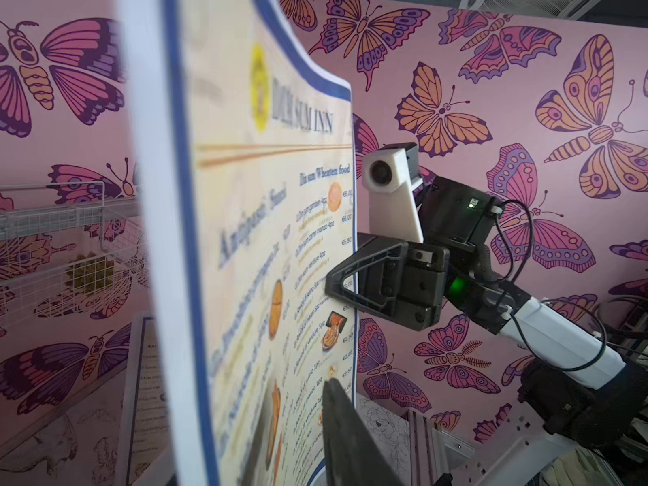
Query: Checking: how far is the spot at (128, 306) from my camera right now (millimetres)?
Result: Approximately 609 mm
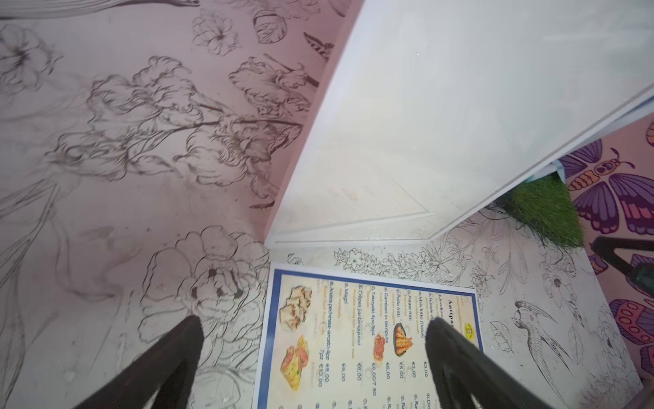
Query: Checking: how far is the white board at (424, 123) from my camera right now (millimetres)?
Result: Approximately 139 mm
